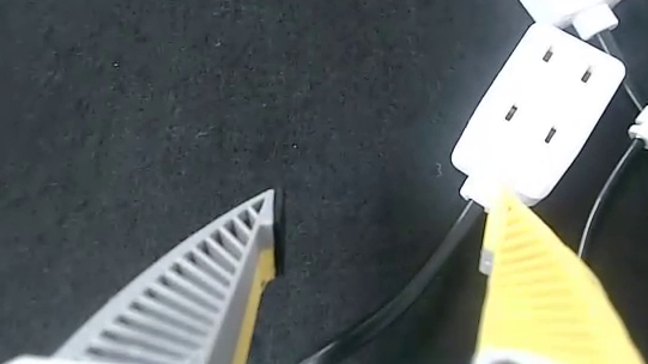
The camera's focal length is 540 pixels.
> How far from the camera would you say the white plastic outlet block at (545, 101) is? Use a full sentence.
The estimated depth of the white plastic outlet block at (545, 101) from the camera is 0.158 metres.
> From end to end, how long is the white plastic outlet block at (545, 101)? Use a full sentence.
Taking its longest dimension, the white plastic outlet block at (545, 101) measures about 0.057 metres.
